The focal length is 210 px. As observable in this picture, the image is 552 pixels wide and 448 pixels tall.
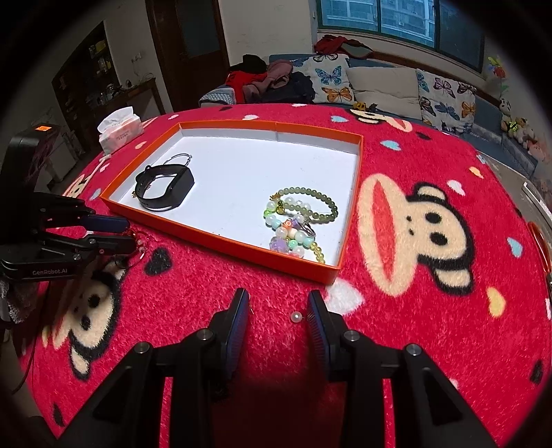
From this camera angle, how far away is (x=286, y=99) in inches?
45.02

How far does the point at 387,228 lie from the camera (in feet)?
0.583

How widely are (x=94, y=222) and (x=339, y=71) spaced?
173.7 centimetres

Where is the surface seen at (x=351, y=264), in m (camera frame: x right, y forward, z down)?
(0.060, 0.161, 0.021)

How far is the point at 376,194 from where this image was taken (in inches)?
8.02

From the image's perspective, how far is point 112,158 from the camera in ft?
1.192

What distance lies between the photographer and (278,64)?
1.176m

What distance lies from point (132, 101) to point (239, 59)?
1632 mm

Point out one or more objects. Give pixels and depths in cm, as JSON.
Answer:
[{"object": "tray", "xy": [220, 238], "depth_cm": 15.0}, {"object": "tissue pack", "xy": [119, 132], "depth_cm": 36.4}, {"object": "small white pearl", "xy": [296, 316], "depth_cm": 14.0}]

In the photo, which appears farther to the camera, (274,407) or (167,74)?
(167,74)

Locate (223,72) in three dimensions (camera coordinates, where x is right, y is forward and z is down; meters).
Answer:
(-0.548, 1.658, -1.720)

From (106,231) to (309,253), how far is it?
0.693 feet

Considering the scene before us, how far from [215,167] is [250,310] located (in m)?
0.188

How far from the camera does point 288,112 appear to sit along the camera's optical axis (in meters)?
0.354

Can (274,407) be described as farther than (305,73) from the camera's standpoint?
No

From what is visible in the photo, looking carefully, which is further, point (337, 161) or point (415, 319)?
point (337, 161)

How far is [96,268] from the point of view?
6.92 inches

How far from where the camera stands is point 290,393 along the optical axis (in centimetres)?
10.8
